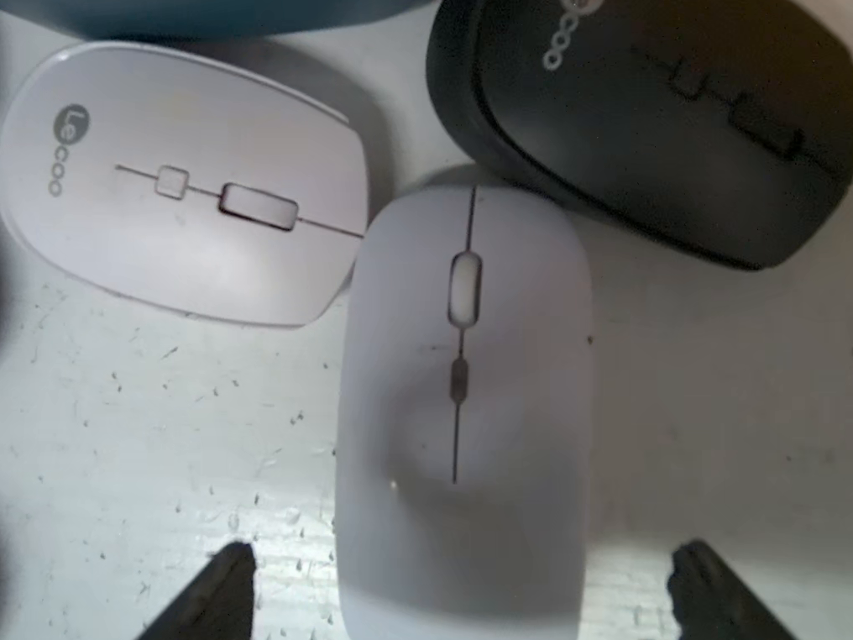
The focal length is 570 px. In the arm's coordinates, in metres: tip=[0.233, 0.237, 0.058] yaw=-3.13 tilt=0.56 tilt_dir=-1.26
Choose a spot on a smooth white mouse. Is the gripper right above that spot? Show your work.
Smooth white mouse: pixel (466, 372)
Going straight down, the gripper lands at: (487, 516)
Gap right in the image ~ -0.005 m
Gap up in the image ~ 0.027 m
Image right, in the arm's axes = (cos(yaw), sin(yaw)) = (cos(-3.13), sin(-3.13)) = (-1.000, -0.012)
Image up, in the arm's axes = (-sin(yaw), cos(yaw)) = (0.012, -1.000)
Move = gap right * image right + gap up * image up = -0.005 * (-1.000, -0.012) + 0.027 * (0.012, -1.000) = (0.005, -0.027) m
New position = tip + move = (0.233, 0.237) + (0.005, -0.027) = (0.238, 0.210) m
Length of the move = sqrt(0.005**2 + (-0.027)**2) = 0.027 m
Lined up (within 0.02 m)? 0.027 >= 0.02, so no
